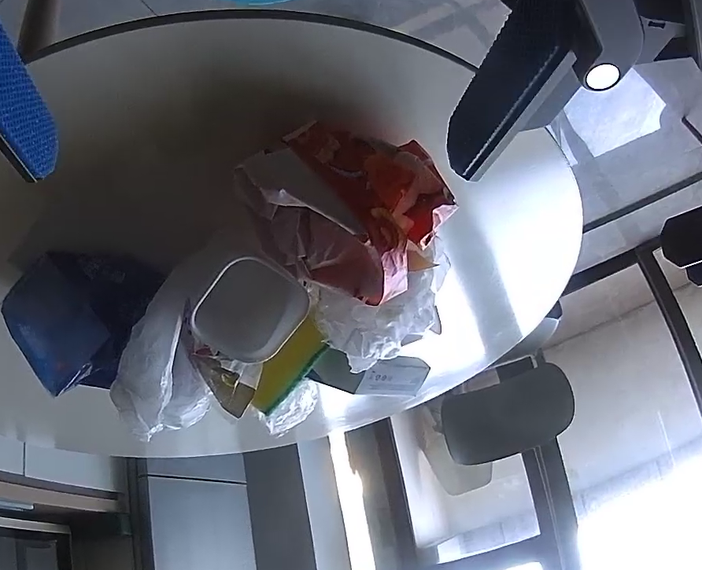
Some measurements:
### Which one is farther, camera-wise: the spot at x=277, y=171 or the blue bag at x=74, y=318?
blue bag at x=74, y=318

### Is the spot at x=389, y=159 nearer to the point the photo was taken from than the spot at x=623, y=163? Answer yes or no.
yes

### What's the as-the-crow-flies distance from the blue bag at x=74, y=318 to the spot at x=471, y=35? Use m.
1.09

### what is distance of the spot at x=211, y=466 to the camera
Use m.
1.70

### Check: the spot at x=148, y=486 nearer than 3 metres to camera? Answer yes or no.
yes

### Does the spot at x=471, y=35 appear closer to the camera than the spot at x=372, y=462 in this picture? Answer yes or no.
yes

